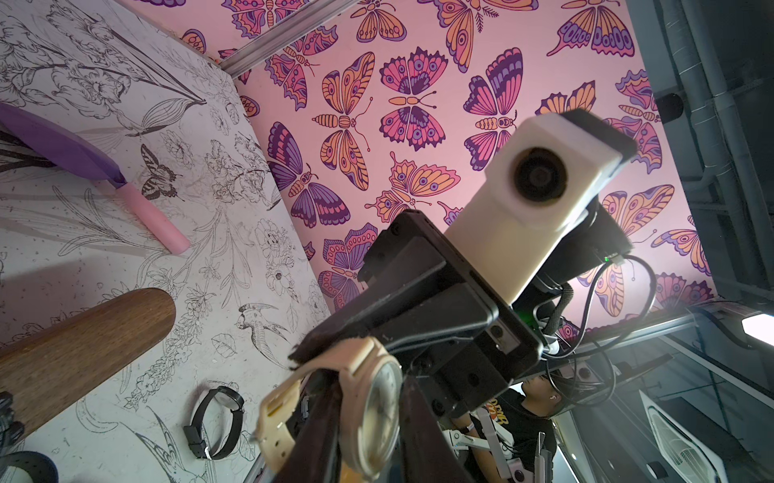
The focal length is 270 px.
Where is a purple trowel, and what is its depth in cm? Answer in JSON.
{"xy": [52, 141], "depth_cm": 27.7}
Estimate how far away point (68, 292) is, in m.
0.263
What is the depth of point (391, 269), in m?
0.132
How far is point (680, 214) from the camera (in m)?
0.653
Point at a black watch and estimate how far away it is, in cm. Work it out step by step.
Location: (227, 396)
Opposite edges: (196, 410), (238, 440)
Size in the image = √((238 - 196)² + (440 - 410)²) = 52 px
Actual size ≈ 6.6 cm
Depth = focal length · actual size / size in the image = 270 · 6.6 / 52 = 34.3 cm
